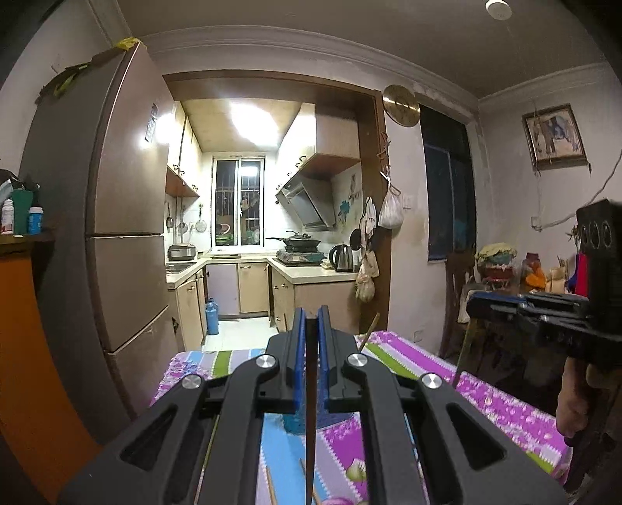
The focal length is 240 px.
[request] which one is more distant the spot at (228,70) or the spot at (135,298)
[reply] spot at (228,70)
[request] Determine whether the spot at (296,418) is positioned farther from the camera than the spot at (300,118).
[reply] no
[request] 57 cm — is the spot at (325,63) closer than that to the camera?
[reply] no
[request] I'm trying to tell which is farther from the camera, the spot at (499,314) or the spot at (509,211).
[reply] spot at (509,211)
